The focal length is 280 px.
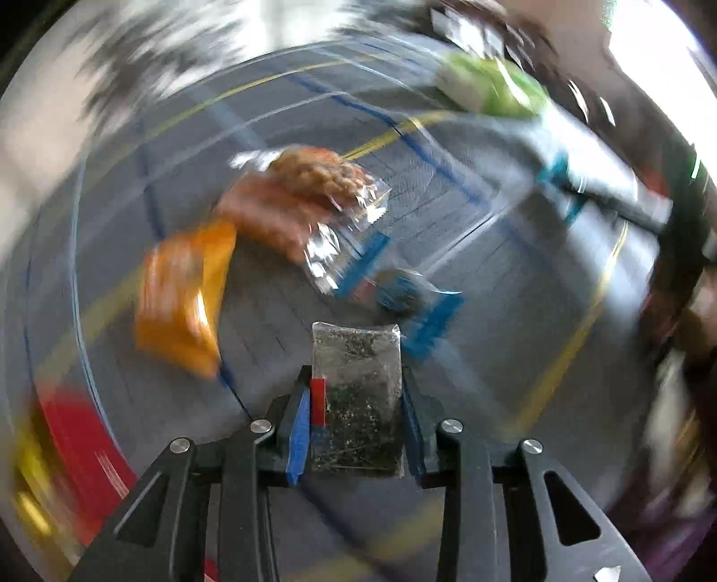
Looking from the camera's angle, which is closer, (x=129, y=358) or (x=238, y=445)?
(x=238, y=445)

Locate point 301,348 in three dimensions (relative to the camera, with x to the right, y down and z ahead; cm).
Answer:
(-2.8, 2.2, 13.7)

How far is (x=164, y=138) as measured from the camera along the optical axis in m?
0.199

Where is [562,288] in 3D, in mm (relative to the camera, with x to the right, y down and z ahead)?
(151, -12, 162)

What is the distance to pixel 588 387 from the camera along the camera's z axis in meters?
0.137

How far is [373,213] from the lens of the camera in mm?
150

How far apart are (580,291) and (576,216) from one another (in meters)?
0.088

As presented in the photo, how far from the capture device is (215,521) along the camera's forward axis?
0.334 feet

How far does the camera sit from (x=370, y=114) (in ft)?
0.698

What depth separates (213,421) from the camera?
0.120 m

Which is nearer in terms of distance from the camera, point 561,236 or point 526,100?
point 561,236

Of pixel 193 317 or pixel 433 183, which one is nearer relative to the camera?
pixel 193 317

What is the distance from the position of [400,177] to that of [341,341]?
0.444ft

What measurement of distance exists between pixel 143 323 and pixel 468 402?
18.5cm

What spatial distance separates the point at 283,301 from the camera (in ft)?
0.477

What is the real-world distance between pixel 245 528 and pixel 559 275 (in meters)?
0.226

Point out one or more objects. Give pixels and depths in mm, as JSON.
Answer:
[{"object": "reddish bag", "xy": [269, 219], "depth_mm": 143}, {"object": "small blue-ended sweet", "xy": [399, 296], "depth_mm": 136}, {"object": "orange packet", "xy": [183, 296], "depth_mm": 117}]

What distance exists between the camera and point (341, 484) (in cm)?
11.4
